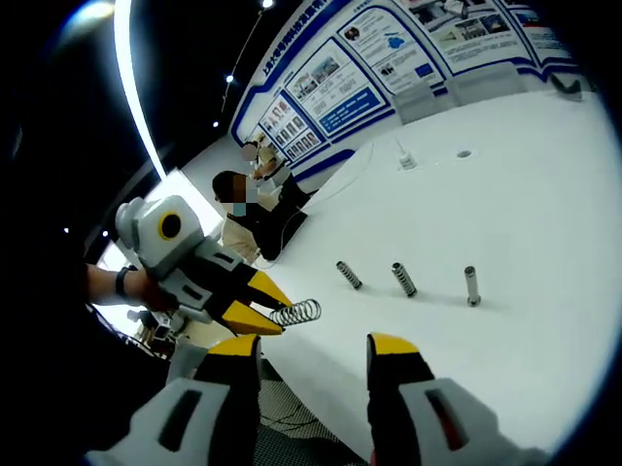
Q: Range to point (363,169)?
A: about 77.3 cm
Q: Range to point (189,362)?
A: about 22.9 cm
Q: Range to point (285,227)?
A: about 72.4 cm
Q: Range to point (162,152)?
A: about 312.3 cm
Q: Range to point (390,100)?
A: about 176.1 cm
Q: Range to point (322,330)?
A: about 30.3 cm
